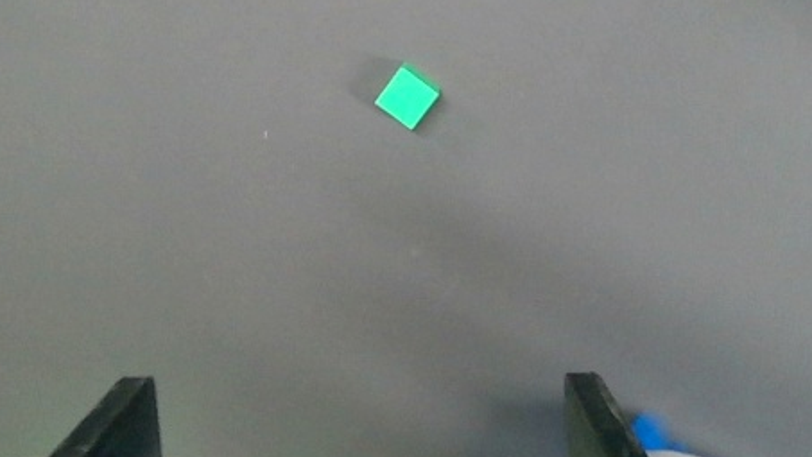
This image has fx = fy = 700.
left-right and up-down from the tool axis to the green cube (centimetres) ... right 1; up 8
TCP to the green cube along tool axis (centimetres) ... 37
